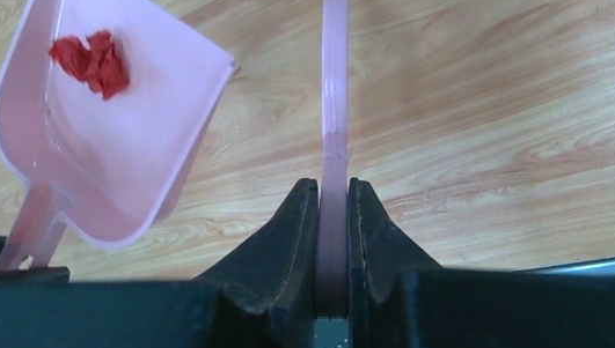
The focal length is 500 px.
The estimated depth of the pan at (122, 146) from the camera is 11.1 in.
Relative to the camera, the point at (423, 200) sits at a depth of 14.4 in.
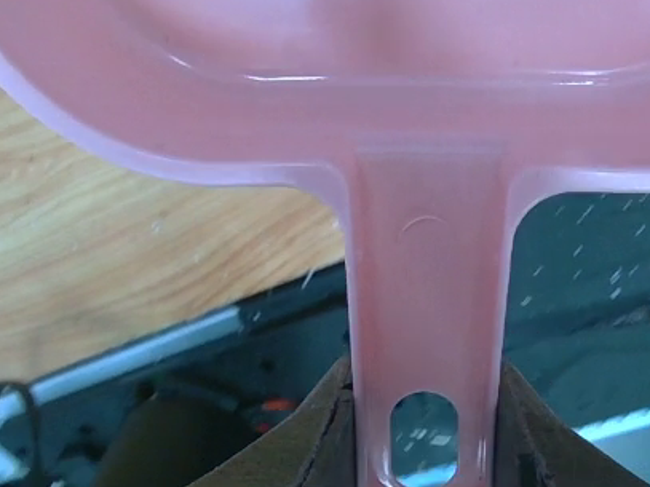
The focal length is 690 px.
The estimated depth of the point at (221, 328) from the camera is 11.7 in.
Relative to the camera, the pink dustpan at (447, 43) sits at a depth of 5.5 in.
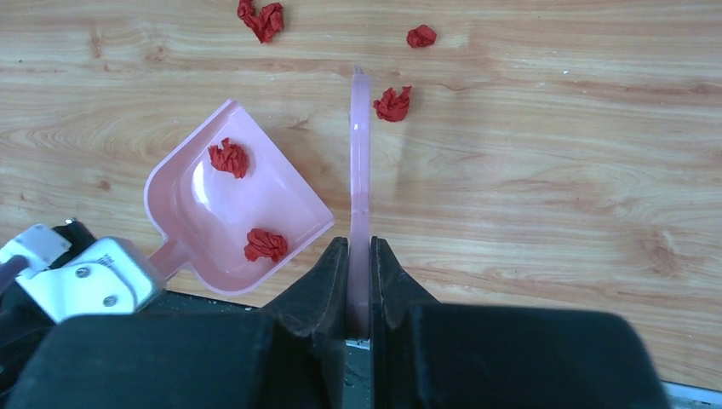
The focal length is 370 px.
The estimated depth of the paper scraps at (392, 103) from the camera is 13.6 in.
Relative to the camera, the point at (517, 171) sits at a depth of 13.5 in.
